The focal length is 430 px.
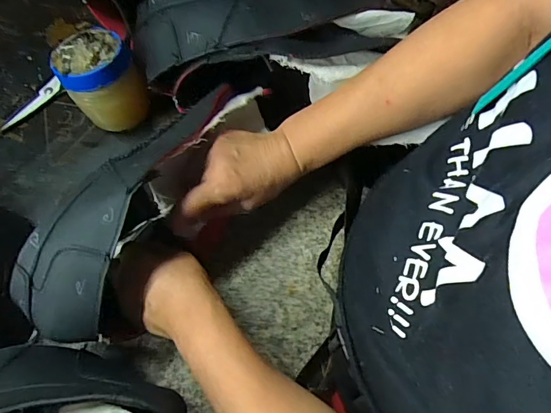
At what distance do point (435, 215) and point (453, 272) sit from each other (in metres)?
0.06

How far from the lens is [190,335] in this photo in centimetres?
32.8

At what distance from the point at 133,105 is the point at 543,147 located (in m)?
0.41

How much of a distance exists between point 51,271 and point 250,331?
18.9 cm

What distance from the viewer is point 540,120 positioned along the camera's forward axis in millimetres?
197

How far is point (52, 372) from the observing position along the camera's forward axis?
32.6 centimetres

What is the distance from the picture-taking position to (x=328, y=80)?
387 millimetres

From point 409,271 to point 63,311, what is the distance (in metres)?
0.27

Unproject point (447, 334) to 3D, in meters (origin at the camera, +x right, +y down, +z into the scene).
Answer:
(0.080, 0.059, 0.197)

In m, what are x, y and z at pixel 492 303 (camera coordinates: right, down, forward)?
(0.090, 0.040, 0.176)

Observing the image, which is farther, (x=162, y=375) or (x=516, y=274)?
(x=162, y=375)

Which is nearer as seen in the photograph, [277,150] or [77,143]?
[277,150]

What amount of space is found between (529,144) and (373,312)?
5.76 inches

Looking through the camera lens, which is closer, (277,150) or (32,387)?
(32,387)

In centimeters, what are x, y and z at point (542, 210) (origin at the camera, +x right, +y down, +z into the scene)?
(11.6, 0.2, 18.5)

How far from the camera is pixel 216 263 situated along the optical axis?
1.467 feet

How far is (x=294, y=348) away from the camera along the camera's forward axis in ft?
1.36

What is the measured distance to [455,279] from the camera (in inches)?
8.23

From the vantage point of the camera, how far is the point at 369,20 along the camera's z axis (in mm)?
410

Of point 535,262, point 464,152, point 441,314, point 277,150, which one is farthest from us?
point 277,150

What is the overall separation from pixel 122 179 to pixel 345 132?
189 mm

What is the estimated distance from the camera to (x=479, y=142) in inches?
10.16

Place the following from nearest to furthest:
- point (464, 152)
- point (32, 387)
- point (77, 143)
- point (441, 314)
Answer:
point (441, 314)
point (464, 152)
point (32, 387)
point (77, 143)
